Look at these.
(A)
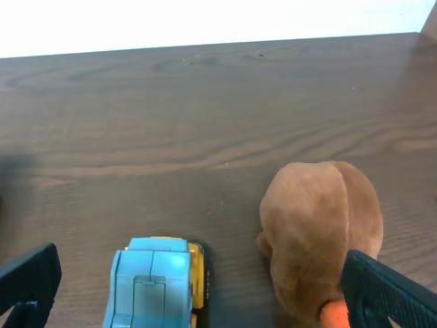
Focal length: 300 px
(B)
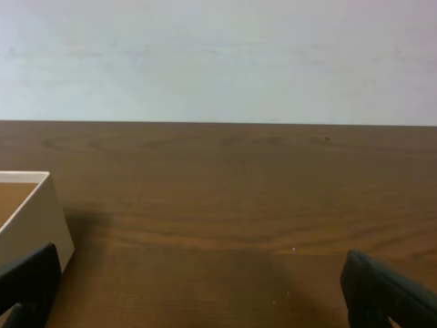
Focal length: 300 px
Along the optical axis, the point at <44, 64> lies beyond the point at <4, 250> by 0.36 m.
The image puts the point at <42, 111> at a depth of 0.61 m.
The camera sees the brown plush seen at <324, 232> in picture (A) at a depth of 0.19 m.
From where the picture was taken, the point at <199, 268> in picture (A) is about 0.20 m away.
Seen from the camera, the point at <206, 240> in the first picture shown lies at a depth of 0.26 m.
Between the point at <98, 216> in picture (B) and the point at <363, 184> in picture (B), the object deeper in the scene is the point at <363, 184> in picture (B).
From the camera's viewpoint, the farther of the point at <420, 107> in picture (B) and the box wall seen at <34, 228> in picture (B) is the point at <420, 107> in picture (B).
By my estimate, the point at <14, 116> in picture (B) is 0.62 m from the camera.
